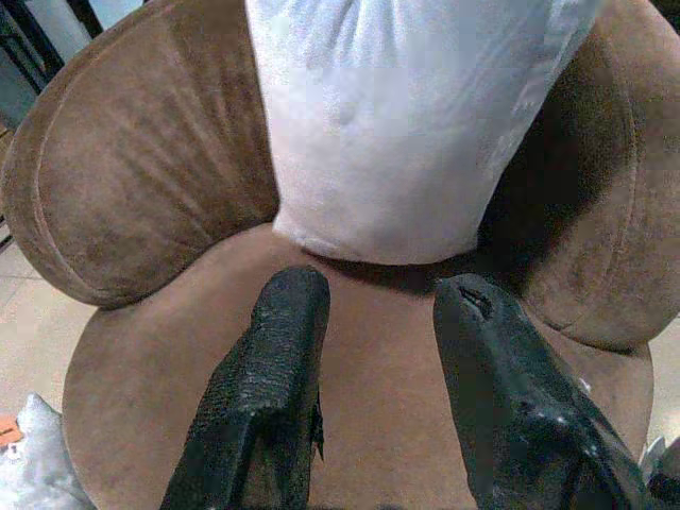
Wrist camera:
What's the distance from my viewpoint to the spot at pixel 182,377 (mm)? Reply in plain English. The spot at pixel 182,377 has a depth from the camera of 534 mm.
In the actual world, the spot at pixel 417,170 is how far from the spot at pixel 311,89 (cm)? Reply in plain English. The real-world distance between the spot at pixel 417,170 and the spot at pixel 311,89 is approximately 13 cm.
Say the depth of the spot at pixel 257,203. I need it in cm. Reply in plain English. The distance from the camera to the spot at pixel 257,203 is 72 cm.
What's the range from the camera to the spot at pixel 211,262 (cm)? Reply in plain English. Seen from the camera, the spot at pixel 211,262 lies at a depth of 70 cm.
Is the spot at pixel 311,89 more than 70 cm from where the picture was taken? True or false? false
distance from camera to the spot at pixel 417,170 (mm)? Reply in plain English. The spot at pixel 417,170 sits 430 mm from the camera.
